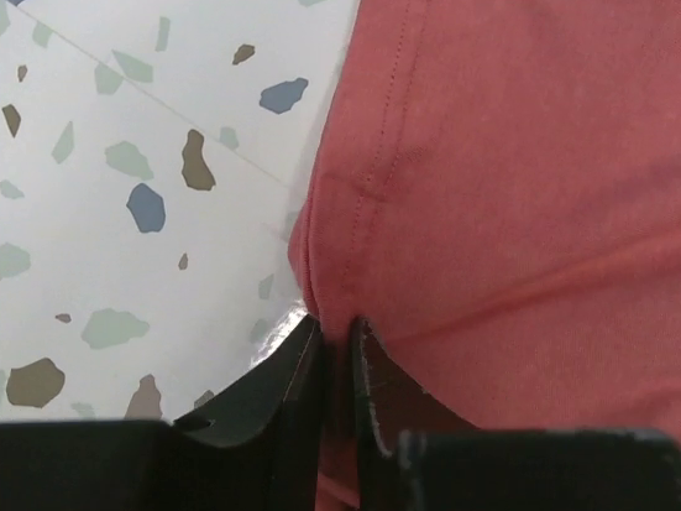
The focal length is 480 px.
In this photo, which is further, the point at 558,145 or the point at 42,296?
the point at 42,296

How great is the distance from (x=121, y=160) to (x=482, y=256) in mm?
118

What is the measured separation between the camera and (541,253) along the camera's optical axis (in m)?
0.14

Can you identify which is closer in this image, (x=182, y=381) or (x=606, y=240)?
(x=606, y=240)

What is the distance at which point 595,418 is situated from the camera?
14.5cm

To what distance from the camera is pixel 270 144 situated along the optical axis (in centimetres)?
15.2

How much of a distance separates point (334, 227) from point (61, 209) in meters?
0.09

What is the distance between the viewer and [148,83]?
15.4cm

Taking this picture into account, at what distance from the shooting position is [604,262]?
14.0 centimetres

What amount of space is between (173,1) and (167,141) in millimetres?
43

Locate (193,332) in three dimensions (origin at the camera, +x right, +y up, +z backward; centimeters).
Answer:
(-4.8, -2.5, -15.9)

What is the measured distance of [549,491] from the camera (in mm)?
30

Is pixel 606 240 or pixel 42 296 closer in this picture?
pixel 606 240

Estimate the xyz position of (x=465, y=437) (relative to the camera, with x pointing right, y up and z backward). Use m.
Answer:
(0.009, -0.013, -0.033)

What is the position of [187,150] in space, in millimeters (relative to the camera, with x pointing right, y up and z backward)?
(-48, 33, -154)

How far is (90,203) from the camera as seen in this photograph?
0.16 m

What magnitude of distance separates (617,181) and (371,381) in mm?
99

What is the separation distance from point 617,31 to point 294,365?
131mm

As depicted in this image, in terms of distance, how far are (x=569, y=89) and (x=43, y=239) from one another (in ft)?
0.56

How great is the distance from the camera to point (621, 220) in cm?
13.8

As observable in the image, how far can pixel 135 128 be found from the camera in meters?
0.15
